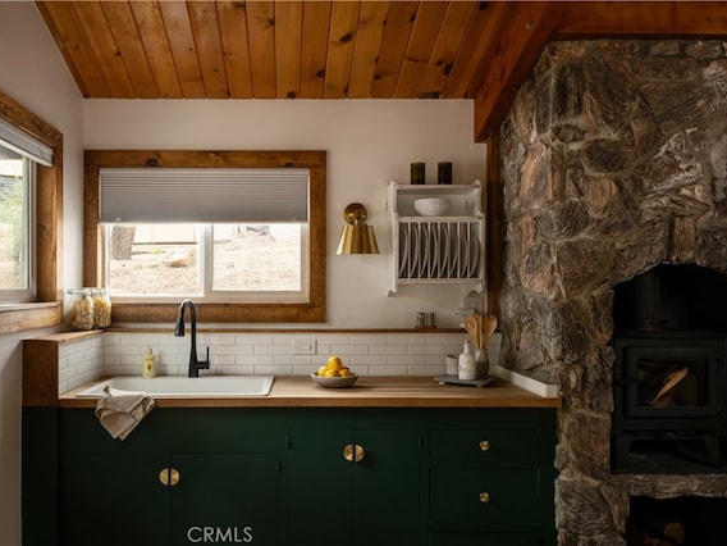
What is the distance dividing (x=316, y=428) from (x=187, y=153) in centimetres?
181

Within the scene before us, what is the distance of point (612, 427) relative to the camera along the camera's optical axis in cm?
251

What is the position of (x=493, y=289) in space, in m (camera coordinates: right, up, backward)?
(0.78, -0.10, -3.24)

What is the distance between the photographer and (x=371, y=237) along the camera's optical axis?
317 cm

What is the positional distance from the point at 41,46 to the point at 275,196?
1.39m

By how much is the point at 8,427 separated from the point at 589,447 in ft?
8.54

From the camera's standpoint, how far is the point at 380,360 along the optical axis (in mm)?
3239

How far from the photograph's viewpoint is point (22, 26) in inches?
103

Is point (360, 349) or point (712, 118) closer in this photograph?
point (712, 118)

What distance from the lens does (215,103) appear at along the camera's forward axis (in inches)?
131

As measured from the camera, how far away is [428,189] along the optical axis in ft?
10.4

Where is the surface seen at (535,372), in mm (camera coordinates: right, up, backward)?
(863, -497, -2719)

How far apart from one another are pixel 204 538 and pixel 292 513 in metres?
0.43

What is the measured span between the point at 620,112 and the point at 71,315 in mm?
2980

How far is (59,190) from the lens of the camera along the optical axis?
2975 mm

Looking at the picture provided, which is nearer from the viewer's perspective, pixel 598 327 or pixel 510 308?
pixel 598 327

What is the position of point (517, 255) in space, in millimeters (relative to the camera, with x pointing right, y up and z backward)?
(829, 93, -2919)

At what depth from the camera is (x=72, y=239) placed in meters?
3.15

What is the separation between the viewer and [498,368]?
10.5 feet

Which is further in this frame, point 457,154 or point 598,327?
point 457,154

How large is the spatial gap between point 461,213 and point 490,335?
2.48 ft
